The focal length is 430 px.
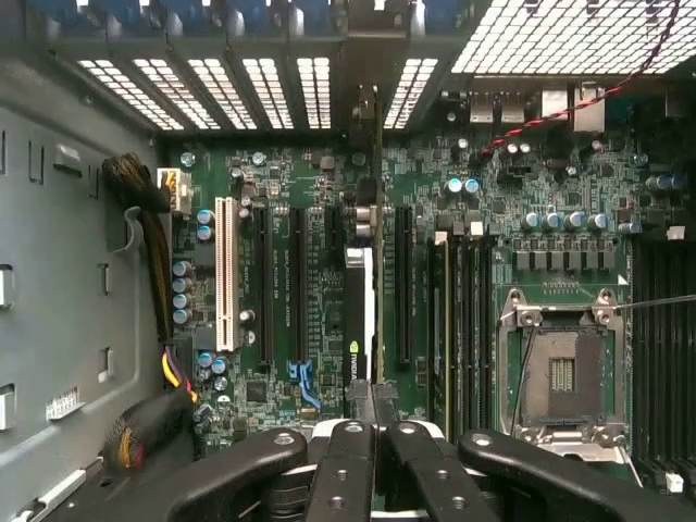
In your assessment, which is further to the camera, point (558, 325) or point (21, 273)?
point (558, 325)

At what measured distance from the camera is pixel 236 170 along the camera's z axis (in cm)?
24.6

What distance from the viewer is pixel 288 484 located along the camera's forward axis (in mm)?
94

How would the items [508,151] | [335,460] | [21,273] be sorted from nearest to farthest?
[335,460] → [21,273] → [508,151]

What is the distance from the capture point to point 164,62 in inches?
6.23

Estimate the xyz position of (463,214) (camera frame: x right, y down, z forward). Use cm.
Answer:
(6.9, -3.0, 25.2)

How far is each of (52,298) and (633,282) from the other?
0.30m

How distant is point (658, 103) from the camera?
0.24 m

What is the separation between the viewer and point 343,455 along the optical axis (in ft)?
0.31

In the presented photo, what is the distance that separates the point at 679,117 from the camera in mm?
236

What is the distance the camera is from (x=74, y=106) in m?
0.17

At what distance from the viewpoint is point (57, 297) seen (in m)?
0.16

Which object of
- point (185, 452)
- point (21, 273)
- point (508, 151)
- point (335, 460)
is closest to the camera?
point (335, 460)

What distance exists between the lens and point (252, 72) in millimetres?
167

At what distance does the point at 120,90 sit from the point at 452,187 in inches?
6.83

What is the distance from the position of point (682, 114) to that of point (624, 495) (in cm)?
24.1

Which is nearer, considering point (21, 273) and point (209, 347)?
point (21, 273)

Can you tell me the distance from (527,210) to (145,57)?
0.21 metres

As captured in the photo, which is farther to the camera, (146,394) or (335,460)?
(146,394)

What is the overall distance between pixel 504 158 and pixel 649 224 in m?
0.10

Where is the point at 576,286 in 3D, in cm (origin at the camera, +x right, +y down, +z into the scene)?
(13.8, 1.2, 25.6)

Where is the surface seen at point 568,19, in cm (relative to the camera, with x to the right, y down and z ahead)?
(8.7, -9.8, 16.7)

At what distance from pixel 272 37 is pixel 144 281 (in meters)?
0.15
